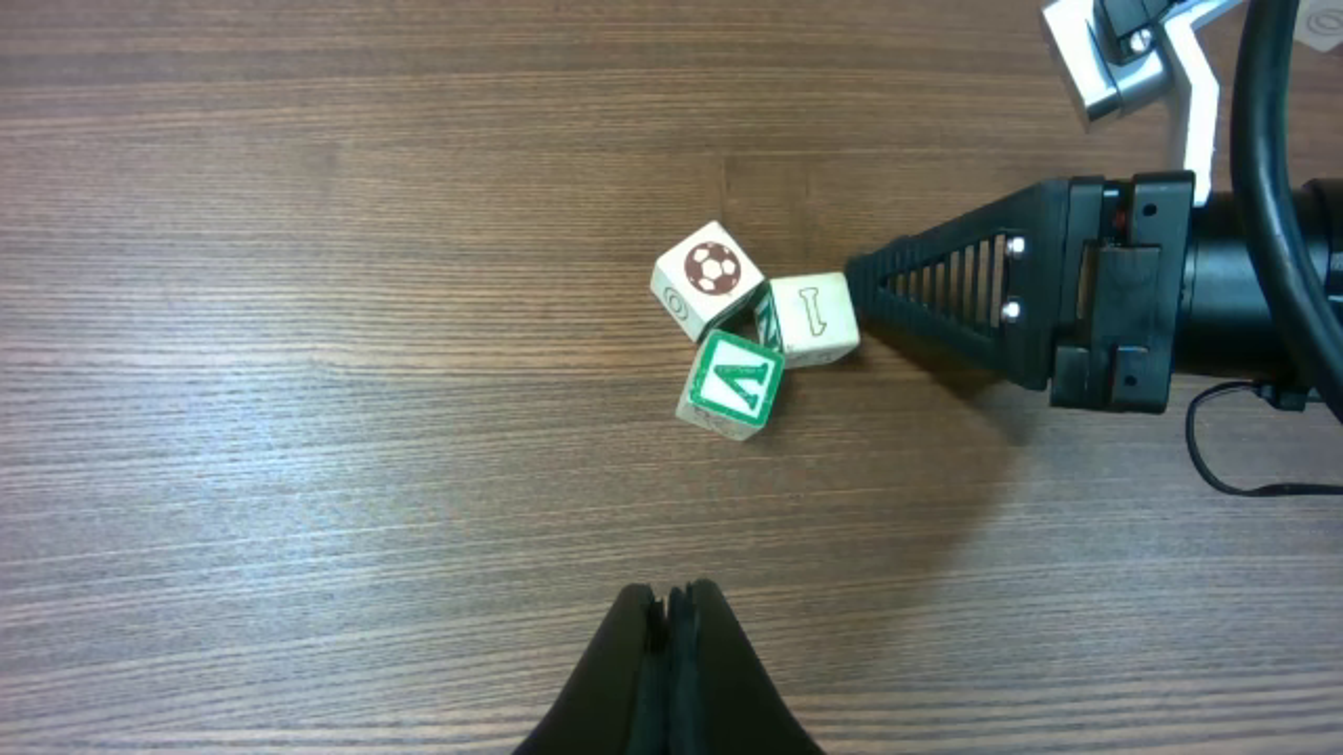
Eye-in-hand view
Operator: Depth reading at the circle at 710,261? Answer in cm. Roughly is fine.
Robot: The camera is 25 cm from the circle at 710,261.
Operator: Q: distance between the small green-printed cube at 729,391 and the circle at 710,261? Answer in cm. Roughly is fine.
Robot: About 5 cm.
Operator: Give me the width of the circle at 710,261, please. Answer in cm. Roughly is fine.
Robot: I'd put it at 2 cm.
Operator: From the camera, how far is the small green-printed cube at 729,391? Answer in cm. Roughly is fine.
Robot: Its depth is about 24 cm.
